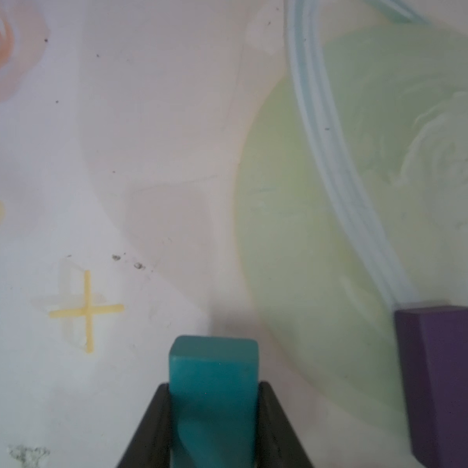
For a straight-on approach to the teal block, shift the end effector 0.0cm to the left and 1.3cm up.
The z-distance from the camera to the teal block is 8.3cm.
